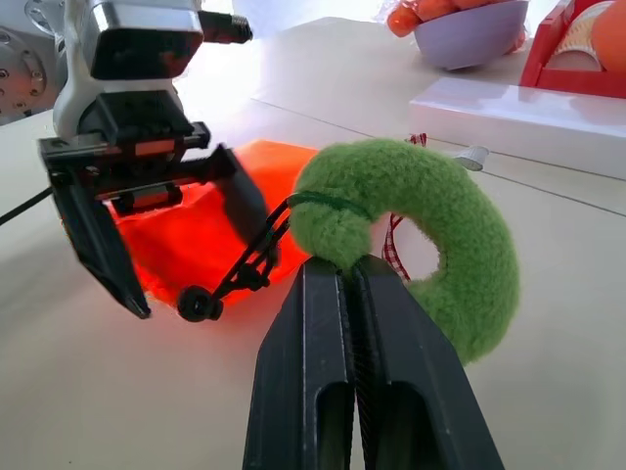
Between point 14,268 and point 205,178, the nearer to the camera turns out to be point 205,178.
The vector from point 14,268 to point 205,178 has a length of 18.2 centimetres.
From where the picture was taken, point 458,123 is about 36.6 centimetres away.
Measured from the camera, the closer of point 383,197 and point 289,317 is point 289,317.
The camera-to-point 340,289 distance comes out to 8.1 centimetres.
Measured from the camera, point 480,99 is 36.4 centimetres away.
